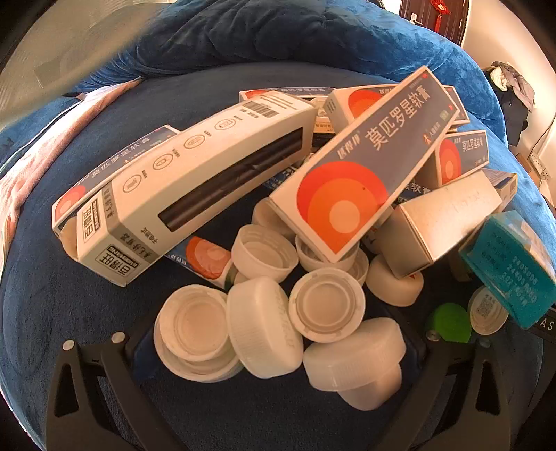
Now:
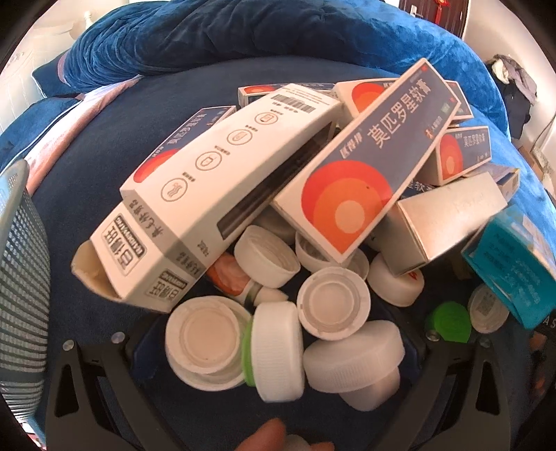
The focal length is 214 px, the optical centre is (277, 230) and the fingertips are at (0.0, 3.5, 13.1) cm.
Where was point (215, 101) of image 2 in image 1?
[216, 104]
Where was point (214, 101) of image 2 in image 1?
[215, 104]
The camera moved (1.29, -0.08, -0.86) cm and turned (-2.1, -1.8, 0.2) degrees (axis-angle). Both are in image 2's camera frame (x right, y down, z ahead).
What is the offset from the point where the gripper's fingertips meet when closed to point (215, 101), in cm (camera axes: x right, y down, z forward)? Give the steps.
Match in image 1: (216, 104)
Lens distortion: too large to triangulate
Depth ≈ 24.9 cm
Right of the camera ≈ -8.6 cm
Down from the camera ≈ -18.0 cm
From the fingertips = (right, down, depth) − fingertips = (-8.6, -18.0, 24.9) − (0.0, 3.5, 13.1) = (-8.6, -21.5, 11.8) cm
Would closing now pinch that exact spot? no
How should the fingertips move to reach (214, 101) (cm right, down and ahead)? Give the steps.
Match in image 1: (215, 104)
Lens distortion: too large to triangulate
Depth ≈ 24.8 cm
Right of the camera ≈ -8.7 cm
Down from the camera ≈ -17.9 cm
From the fingertips = (right, down, depth) − fingertips = (-8.7, -17.9, 24.8) − (0.0, 3.5, 13.1) = (-8.7, -21.4, 11.7) cm
Would closing now pinch that exact spot? no
